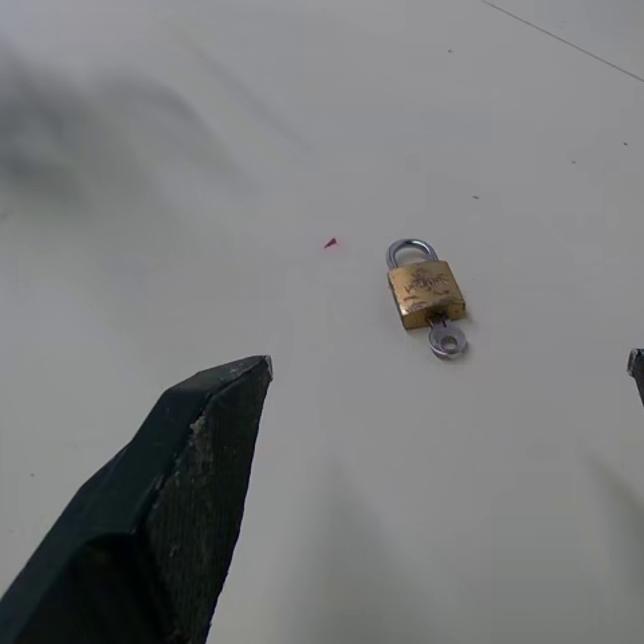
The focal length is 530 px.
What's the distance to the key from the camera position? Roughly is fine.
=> 19 cm
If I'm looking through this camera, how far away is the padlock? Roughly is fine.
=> 19 cm
